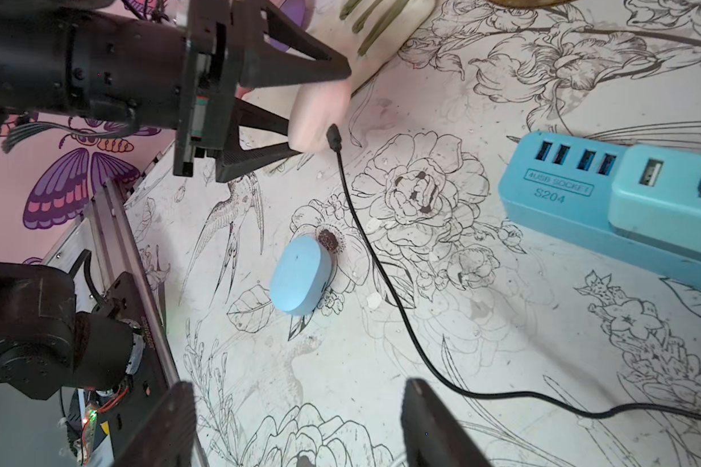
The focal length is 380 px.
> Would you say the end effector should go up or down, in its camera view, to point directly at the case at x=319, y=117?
up
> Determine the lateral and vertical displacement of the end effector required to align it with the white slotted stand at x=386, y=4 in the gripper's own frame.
right by 3.6 in and up by 2.6 in
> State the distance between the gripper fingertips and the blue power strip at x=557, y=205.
7.5 in
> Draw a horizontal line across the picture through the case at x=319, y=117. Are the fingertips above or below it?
below
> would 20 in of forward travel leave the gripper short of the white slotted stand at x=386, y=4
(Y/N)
N
